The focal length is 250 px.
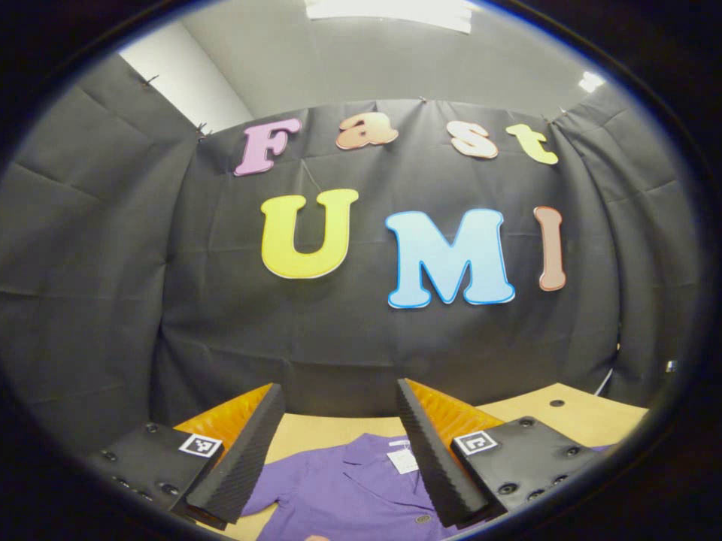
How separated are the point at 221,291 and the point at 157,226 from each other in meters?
0.538

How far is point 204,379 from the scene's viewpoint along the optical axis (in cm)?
68.3

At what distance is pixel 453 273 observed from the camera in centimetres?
66.2

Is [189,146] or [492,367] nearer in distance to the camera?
[492,367]

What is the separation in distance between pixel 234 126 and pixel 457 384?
1870mm

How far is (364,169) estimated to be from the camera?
0.863 m

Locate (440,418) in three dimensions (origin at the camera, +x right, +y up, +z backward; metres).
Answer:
(0.042, -0.084, -0.095)

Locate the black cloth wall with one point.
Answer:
(83, 300)

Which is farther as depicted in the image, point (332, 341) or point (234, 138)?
point (234, 138)

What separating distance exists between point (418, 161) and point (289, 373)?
97.3 cm

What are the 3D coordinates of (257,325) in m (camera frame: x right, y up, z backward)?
(-0.332, -0.203, -0.705)

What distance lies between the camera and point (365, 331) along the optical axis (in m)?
0.663

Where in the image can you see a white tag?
(404,460)

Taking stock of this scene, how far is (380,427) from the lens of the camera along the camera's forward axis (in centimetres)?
51.8

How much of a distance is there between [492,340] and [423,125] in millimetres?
1043

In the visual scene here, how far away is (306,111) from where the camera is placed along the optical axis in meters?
1.079

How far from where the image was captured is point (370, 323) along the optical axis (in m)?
0.667

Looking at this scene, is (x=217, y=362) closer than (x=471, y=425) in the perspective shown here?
No

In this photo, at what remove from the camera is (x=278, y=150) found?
980 mm
